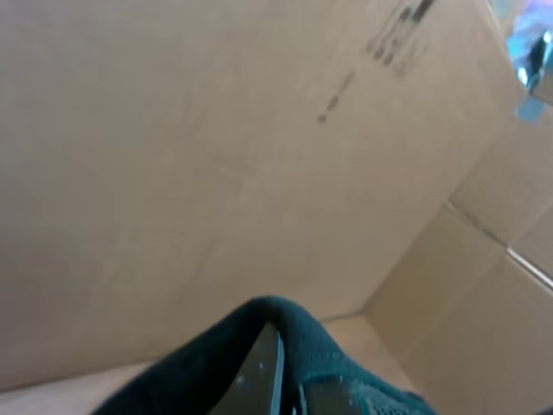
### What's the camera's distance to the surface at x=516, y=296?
The surface at x=516, y=296 sits about 83.6 centimetres away.

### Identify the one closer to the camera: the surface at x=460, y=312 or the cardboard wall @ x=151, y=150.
The cardboard wall @ x=151, y=150 is closest.

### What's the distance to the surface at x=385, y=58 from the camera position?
That's 46.0 centimetres.

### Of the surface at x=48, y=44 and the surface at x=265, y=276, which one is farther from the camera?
It would be the surface at x=265, y=276.

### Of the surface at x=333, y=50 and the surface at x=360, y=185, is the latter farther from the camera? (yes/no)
yes

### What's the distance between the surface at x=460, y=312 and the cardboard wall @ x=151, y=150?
approx 86.9 centimetres

